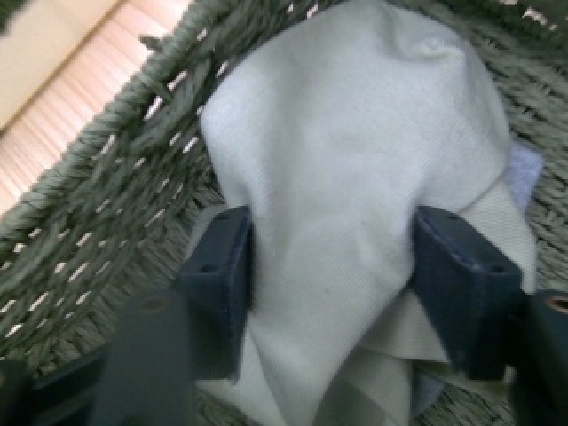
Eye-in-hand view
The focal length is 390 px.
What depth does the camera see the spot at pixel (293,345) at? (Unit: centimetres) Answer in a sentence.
Its depth is about 8.5 cm.
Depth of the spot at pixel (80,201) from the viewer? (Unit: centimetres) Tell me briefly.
Roughly 10.7 cm.
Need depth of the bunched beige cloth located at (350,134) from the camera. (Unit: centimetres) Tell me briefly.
9.2 cm or so.
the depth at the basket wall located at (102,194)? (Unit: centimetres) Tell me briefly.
Estimated at 11.1 cm.
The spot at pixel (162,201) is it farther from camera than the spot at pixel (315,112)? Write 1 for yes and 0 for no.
1
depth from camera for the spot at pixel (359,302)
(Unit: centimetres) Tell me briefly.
Maybe 8.5 cm.
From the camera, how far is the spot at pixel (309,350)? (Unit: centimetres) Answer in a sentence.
The camera is 8.4 cm from the spot at pixel (309,350).
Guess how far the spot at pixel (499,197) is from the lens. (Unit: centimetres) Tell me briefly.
Roughly 9.1 cm.
